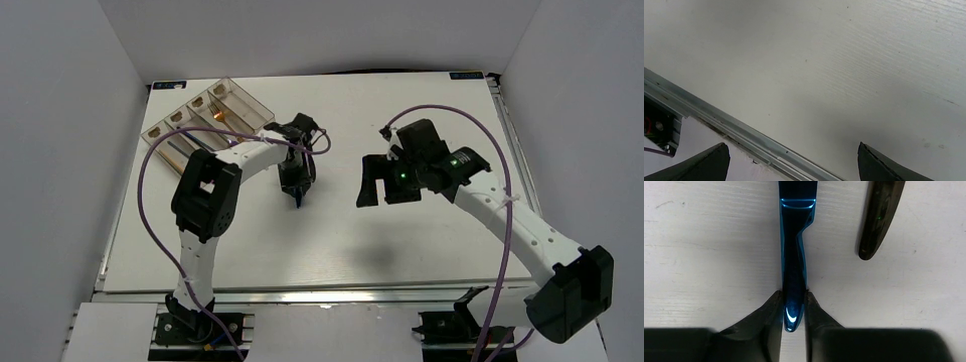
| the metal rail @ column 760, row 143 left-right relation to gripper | left |
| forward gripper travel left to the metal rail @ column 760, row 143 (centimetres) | 14 |
